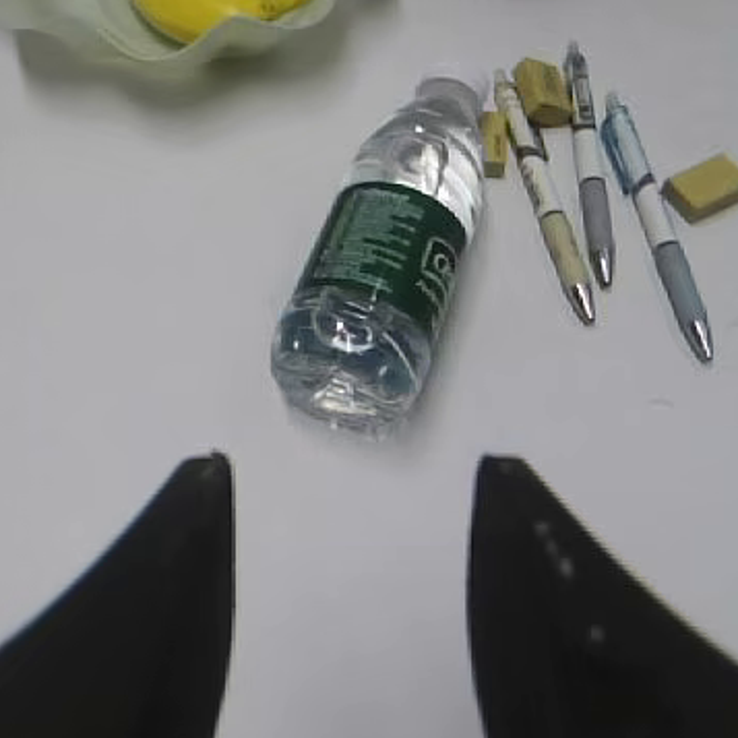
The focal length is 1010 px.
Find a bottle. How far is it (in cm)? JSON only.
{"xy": [364, 313], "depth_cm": 36.1}
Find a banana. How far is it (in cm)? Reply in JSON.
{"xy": [182, 3], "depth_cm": 49.1}
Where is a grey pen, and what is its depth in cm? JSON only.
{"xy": [631, 168], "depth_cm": 46.2}
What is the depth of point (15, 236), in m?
0.447
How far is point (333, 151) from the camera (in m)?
0.476
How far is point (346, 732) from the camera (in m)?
0.330
